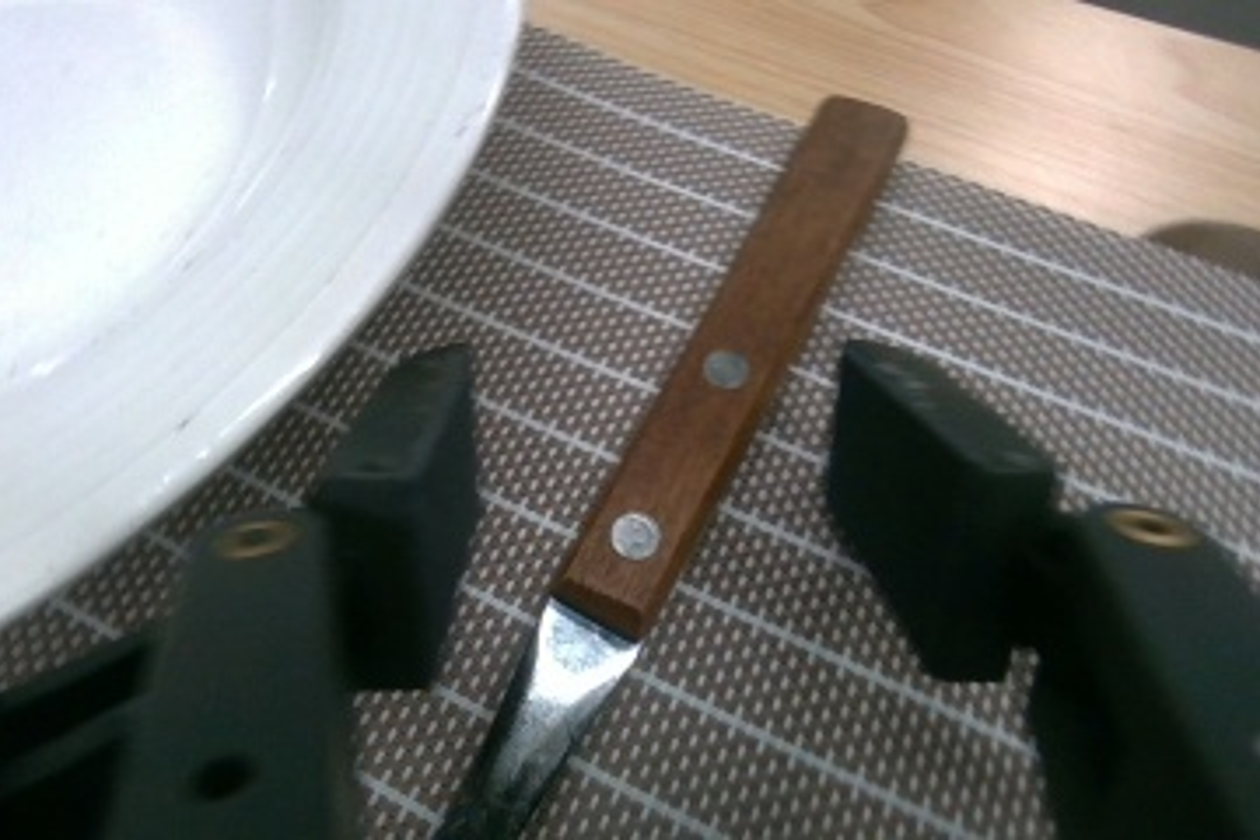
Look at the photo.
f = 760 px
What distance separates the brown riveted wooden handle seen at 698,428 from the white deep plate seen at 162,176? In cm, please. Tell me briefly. Around 9.7 centimetres, point to point.
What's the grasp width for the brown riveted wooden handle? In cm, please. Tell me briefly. Best guess: 1.3 centimetres.
